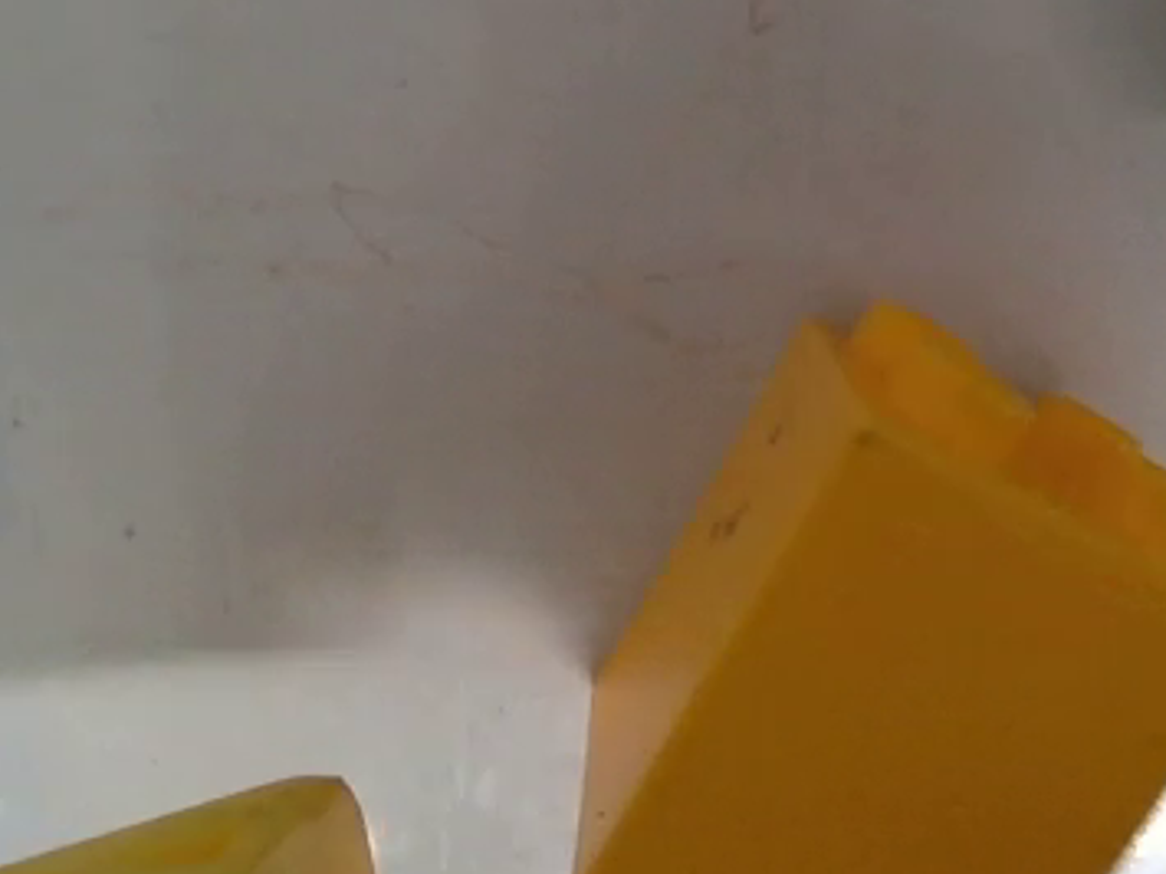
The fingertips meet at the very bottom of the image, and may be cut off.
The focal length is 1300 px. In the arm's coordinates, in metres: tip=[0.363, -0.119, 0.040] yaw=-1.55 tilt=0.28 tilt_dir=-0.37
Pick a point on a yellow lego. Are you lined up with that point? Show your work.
Yellow lego: at (908, 711)
Going straight down, the gripper lands at: (798, 843)
Offset right in the picture ~ 0.006 m
Offset up in the picture ~ 0.015 m
Picture right, in the arm's axes = (cos(yaw), sin(yaw)) = (cos(-1.55), sin(-1.55)) = (0.021, -1.000)
Picture up, in the arm's axes = (-sin(yaw), cos(yaw)) = (1.000, 0.021)
Move = offset right * picture right + offset up * picture up = 0.006 * (0.021, -1.000) + 0.015 * (1.000, 0.021) = (0.015, -0.006) m
Goal = tip + move = (0.363, -0.119) + (0.015, -0.006) = (0.378, -0.125) m
Length of the move = sqrt(0.015**2 + (-0.006)**2) = 0.016 m
Lined up (within 0.02 m)? 0.016 < 0.02, so yes
